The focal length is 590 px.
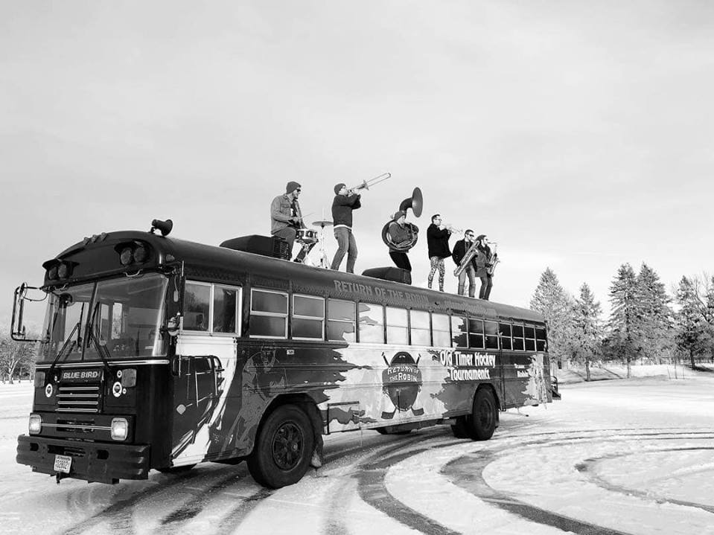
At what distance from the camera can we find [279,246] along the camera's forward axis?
27.8ft

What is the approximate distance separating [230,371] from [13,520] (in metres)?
2.59

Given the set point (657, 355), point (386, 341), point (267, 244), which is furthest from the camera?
point (657, 355)

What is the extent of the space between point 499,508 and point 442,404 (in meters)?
4.68

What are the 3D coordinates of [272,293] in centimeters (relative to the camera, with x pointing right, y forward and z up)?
(-111, 762, -34)

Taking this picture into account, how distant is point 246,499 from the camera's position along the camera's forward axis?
22.4ft

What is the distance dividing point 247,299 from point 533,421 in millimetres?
10989

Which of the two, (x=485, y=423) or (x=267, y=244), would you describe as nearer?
(x=267, y=244)

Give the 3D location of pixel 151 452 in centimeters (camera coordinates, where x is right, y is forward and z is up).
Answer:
(-207, 589, -186)

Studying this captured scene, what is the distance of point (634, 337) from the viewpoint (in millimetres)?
60764

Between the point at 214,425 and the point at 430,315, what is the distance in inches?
217

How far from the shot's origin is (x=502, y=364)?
13.2 metres

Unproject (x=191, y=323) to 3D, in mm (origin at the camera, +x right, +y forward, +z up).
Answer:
(-1834, 6493, -620)

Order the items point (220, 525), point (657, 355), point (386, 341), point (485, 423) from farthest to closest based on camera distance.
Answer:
point (657, 355) → point (485, 423) → point (386, 341) → point (220, 525)

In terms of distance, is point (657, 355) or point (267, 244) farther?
point (657, 355)

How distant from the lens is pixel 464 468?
28.4ft

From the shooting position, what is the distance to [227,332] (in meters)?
6.88

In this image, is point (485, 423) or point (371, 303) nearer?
point (371, 303)

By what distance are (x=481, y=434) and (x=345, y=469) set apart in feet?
13.3

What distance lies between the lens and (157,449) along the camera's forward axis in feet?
19.4

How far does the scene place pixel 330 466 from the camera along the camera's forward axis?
29.6ft

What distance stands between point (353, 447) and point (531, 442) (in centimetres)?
347

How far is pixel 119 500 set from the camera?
6.90 meters
